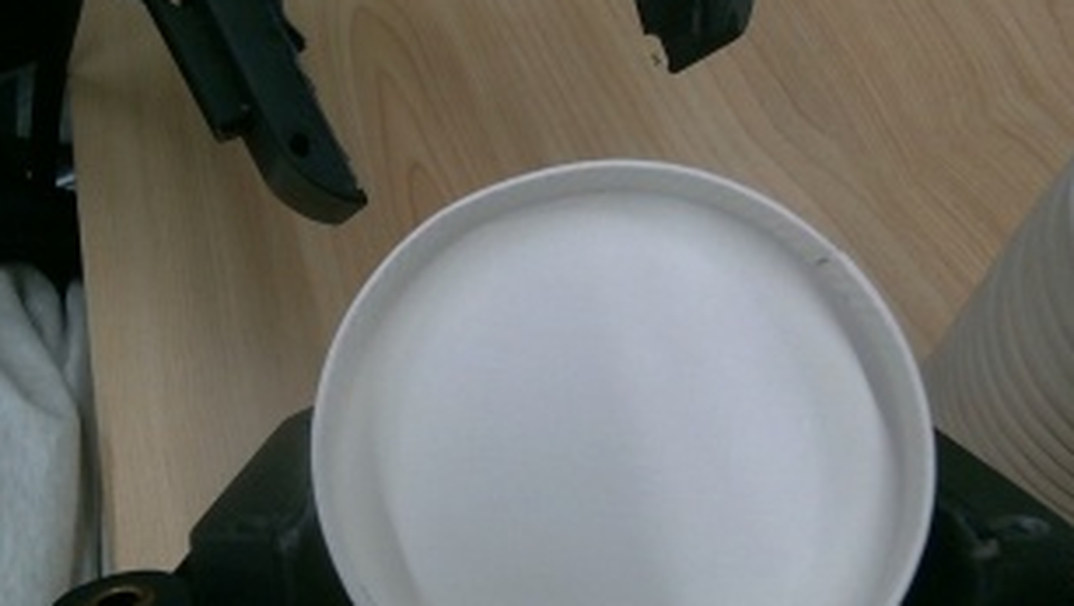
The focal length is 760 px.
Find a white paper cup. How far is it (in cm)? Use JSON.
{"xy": [624, 467], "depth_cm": 7.7}
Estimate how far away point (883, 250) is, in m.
0.228
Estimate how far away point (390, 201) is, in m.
0.264
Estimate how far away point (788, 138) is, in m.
0.249
